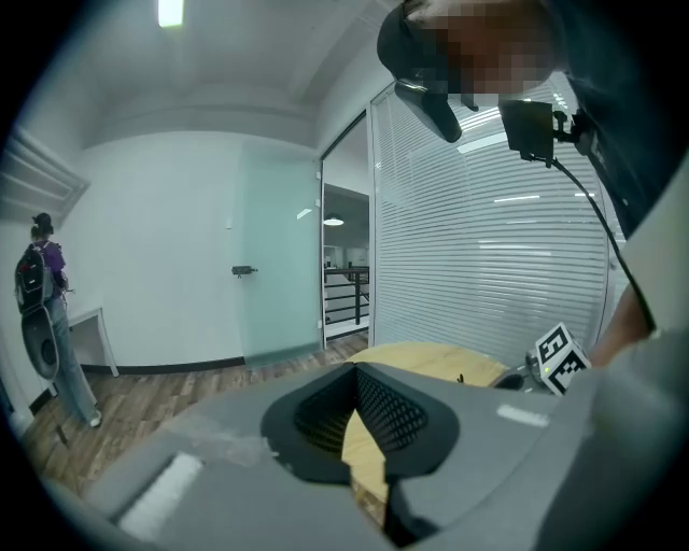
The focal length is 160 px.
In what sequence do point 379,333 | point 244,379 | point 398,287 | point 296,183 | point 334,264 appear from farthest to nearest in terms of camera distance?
point 334,264 → point 296,183 → point 244,379 → point 379,333 → point 398,287

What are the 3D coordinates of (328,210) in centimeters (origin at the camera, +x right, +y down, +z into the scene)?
(-27.3, -92.4, 209.6)

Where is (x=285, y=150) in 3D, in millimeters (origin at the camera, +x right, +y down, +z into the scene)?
(-685, -1392, 1421)

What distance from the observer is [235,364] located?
4.398 ft

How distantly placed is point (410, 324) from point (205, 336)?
176.4 cm

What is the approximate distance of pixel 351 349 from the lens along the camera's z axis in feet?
6.176

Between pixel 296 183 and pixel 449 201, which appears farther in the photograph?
pixel 296 183

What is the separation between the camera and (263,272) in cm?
144.4

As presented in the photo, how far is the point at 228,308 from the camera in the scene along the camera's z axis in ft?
4.275

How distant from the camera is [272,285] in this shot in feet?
4.927

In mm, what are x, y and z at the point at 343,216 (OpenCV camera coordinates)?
(-72, -889, 2254)

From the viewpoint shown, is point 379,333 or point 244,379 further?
point 244,379

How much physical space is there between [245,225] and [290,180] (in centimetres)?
65.4

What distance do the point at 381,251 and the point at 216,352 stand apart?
69.51 inches

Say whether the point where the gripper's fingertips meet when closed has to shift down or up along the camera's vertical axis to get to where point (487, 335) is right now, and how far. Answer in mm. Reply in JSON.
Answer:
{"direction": "down", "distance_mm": 183}

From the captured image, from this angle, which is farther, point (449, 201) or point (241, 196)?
point (241, 196)

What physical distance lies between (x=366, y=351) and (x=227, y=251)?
4.771ft

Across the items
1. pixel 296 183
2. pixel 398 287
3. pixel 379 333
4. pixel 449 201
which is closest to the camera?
pixel 449 201

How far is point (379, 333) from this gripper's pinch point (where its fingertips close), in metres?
0.981

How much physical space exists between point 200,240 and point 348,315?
207.4cm

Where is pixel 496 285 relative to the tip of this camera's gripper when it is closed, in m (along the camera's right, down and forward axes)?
(0.566, -0.024, 0.390)

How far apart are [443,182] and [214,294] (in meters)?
1.874

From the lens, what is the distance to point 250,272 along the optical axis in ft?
4.439

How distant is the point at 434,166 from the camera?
65.4cm

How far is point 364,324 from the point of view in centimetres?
245.5

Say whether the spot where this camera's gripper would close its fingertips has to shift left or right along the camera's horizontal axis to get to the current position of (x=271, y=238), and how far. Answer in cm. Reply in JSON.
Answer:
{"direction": "left", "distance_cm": 75.6}

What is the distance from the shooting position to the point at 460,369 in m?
0.416
